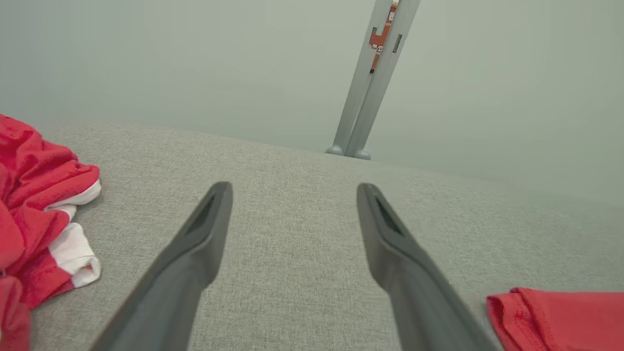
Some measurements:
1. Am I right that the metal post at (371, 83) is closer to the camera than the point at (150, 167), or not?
no
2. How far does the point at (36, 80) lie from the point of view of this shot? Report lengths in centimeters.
It's about 59.1 centimeters away.
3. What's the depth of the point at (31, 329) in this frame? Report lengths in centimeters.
It's roughly 15.5 centimeters from the lens.
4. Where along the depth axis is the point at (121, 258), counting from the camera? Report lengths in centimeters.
Maybe 20.5 centimeters.
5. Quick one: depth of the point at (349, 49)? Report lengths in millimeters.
That's 634 millimeters.
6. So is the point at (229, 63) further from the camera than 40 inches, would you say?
no
